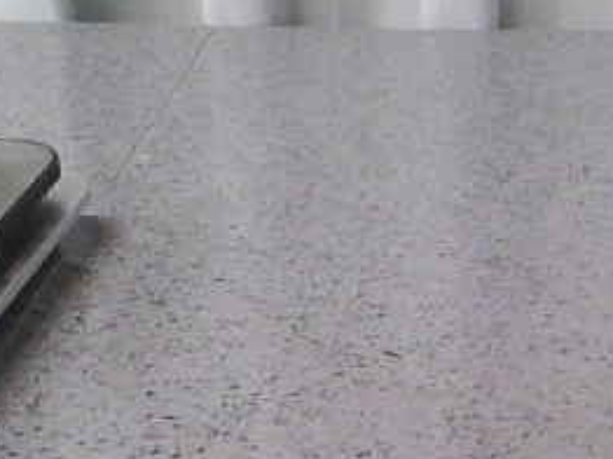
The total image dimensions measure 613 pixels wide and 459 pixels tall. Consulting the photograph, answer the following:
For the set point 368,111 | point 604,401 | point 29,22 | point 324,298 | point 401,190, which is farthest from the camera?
point 29,22

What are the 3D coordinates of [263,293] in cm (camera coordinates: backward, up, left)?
(-40.8, -2.3, 1.5)

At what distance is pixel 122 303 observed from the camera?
1.328 ft

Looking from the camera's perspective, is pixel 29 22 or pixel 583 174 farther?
pixel 29 22

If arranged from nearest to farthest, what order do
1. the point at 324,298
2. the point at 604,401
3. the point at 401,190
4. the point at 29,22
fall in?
the point at 604,401, the point at 324,298, the point at 401,190, the point at 29,22

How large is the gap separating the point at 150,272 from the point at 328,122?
16.3 centimetres

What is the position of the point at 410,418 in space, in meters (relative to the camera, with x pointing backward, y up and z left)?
(-0.335, -0.055, -0.030)

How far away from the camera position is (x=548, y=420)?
13.07 inches

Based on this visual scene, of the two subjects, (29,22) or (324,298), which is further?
(29,22)

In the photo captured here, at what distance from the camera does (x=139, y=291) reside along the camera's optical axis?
41.3cm

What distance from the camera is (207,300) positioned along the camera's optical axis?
1.326ft

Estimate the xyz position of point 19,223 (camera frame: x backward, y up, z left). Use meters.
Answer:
(-0.395, 0.002, 0.094)

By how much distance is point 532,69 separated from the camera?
62.3 cm

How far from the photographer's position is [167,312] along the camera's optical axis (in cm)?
39.8

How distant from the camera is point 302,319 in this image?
39.0 centimetres

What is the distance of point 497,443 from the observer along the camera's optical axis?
32.3cm

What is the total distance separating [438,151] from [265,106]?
0.10 metres

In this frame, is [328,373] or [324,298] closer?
[328,373]

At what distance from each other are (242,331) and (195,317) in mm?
19

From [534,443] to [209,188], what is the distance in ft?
0.70

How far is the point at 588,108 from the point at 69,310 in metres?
0.29

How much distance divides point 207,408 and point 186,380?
0.02 metres

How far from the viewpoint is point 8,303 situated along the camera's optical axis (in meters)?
0.37
